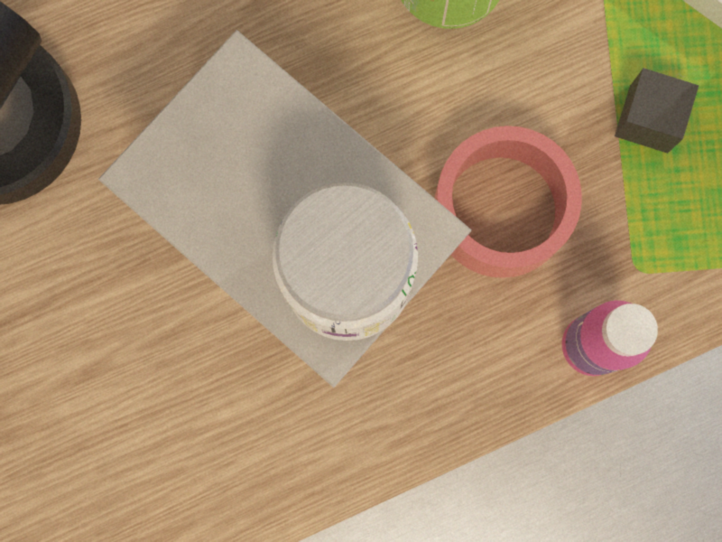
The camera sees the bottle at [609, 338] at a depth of sixty-seven centimetres.
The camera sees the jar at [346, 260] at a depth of fifty-four centimetres.
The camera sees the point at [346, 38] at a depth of eighty-two centimetres.
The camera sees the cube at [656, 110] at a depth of seventy-seven centimetres.
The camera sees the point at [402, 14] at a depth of eighty-two centimetres.
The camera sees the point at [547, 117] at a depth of eighty-one centimetres.
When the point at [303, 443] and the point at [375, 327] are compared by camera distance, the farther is the point at [303, 443].
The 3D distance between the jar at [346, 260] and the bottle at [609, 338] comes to twenty centimetres.
